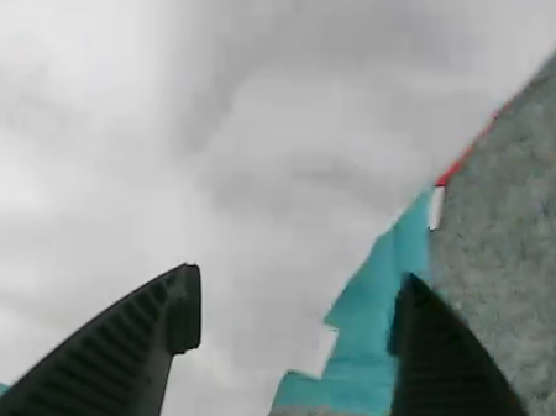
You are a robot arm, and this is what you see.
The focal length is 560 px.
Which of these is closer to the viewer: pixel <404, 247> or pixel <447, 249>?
Pixel <404, 247>

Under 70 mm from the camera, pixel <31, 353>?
No

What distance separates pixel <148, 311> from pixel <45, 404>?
30 mm

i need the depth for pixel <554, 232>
228 mm

